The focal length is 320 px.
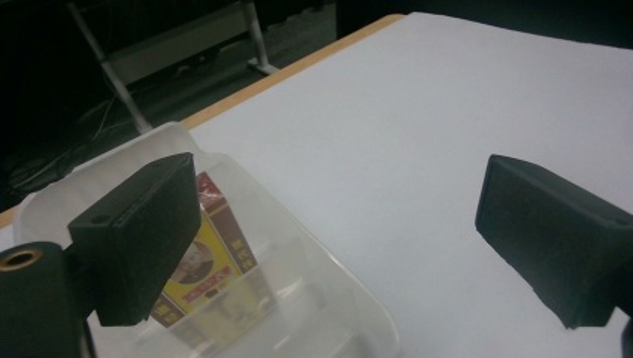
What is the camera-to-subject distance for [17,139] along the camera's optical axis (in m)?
1.575

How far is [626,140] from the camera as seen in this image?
31.2cm

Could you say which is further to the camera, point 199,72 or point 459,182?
point 199,72

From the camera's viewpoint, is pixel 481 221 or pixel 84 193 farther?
pixel 84 193

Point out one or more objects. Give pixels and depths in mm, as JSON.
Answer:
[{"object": "container", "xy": [314, 261], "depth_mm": 220}, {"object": "box", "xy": [212, 261], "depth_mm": 168}]

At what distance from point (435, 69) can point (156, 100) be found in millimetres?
1868

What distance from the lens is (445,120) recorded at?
1.211 feet

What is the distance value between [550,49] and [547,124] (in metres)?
0.185

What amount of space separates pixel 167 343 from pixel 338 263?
10.2cm

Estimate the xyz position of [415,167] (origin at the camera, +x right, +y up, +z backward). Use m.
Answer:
(0.100, 0.010, -0.321)

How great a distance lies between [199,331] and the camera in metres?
0.184

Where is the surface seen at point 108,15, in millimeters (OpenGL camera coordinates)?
(-1069, 843, -1657)

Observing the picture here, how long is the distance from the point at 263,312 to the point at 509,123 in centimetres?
31.8

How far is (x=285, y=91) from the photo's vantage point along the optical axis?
465 millimetres

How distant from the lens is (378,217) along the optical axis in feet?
0.934

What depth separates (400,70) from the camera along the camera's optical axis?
1.519 ft

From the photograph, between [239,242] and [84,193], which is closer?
[239,242]

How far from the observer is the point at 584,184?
0.919 feet
